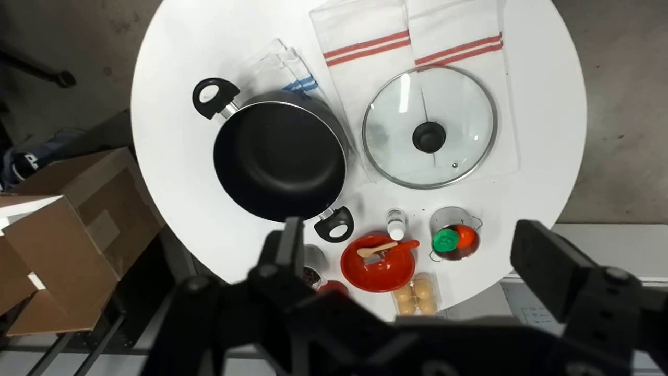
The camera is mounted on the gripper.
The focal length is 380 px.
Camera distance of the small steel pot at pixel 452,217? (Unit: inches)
Depth: 31.2in.
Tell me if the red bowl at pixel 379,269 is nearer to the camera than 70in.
yep
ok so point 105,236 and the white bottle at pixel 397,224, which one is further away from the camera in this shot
Point 105,236 is further.
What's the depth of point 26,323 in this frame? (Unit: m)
It's 1.017m away.
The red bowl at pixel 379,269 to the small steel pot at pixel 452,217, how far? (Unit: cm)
Just about 21.1cm.
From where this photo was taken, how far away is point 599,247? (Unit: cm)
About 148.6cm.
